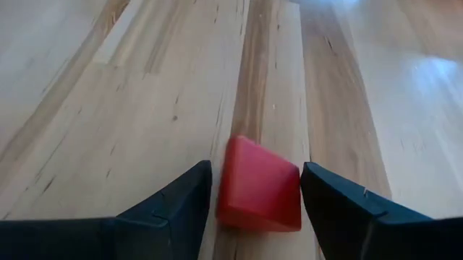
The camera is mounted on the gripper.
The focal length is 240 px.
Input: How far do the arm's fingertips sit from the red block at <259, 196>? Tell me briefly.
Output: The straight-line distance between the gripper tips and the red block at <259, 196> is 1.8 cm.
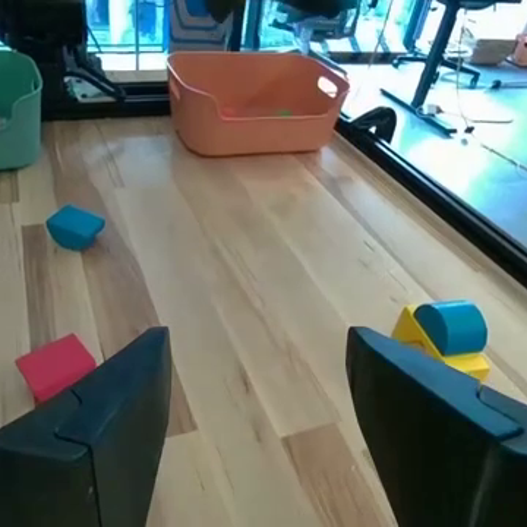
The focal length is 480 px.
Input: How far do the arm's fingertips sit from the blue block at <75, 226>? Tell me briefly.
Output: The straight-line distance between the gripper tips and the blue block at <75, 226> is 30.7 cm.
